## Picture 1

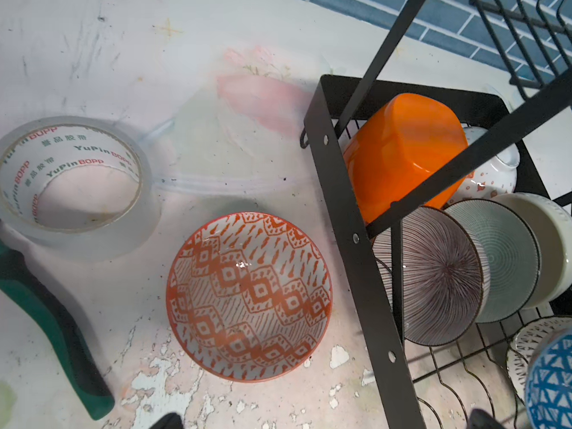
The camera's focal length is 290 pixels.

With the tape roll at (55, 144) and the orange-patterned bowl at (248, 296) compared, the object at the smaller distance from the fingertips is the orange-patterned bowl.
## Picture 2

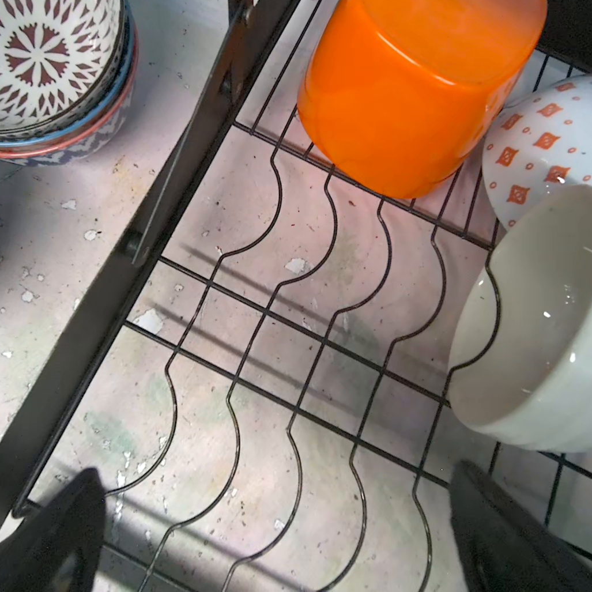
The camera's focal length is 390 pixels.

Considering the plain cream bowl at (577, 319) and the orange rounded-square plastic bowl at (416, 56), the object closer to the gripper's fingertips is the plain cream bowl.
